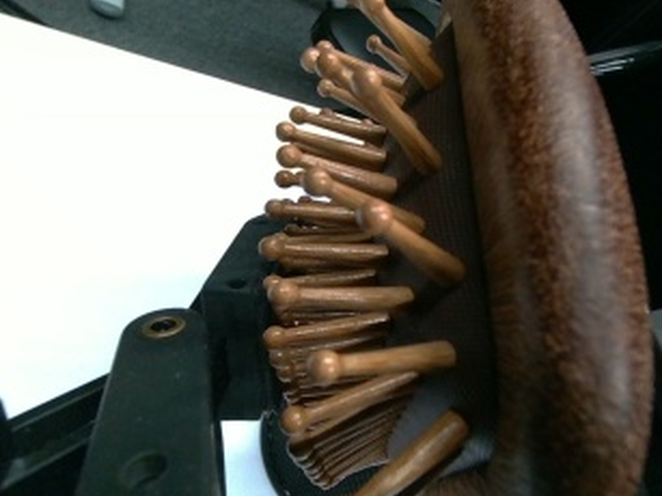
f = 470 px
Under 4 inches from the camera, the brush @ x=516, y=249?
yep
Which of the surface at x=410, y=78 and the surface at x=20, y=98 is at the front, depth-wise?
the surface at x=410, y=78
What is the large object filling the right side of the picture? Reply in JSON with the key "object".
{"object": "wooden hairbrush"}
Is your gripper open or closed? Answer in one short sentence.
I can't tell for sure, because only part of the gripper is clearly visible.
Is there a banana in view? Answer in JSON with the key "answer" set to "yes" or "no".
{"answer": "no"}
closer one? the surface at x=464, y=102 / the surface at x=307, y=145
the surface at x=464, y=102
How far off is the surface at x=410, y=78 from the surface at x=318, y=318? No need to be exact. Write numbers in words.
two inches
